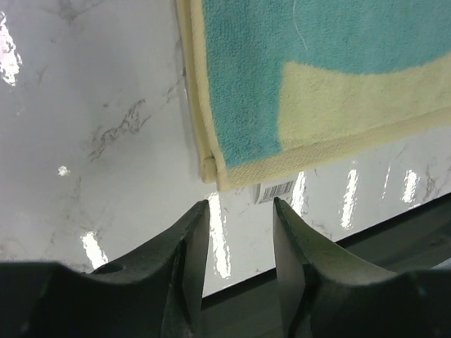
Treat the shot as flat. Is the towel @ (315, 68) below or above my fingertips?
above
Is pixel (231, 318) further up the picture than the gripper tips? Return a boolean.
false
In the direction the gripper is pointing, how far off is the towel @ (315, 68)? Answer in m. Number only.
0.081
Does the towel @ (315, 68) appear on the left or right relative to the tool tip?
right
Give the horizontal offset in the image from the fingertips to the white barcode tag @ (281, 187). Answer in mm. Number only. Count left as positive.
-29
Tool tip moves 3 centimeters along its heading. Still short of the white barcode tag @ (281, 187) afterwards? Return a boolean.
true
